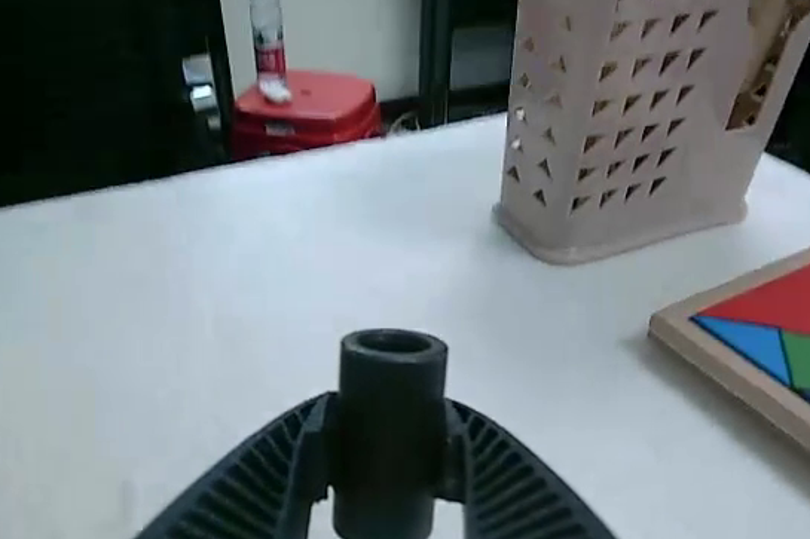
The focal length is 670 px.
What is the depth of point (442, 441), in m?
0.124
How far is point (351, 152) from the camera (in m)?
0.456
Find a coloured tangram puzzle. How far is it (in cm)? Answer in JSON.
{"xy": [806, 352], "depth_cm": 27.1}
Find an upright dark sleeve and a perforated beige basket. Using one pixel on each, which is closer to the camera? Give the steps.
Upright dark sleeve: at (391, 435), depth ≈ 11.9 cm
Perforated beige basket: at (650, 94), depth ≈ 30.0 cm
Compare the depths: 11.9 < 30.0
Closer: upright dark sleeve
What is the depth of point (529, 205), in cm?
35.6
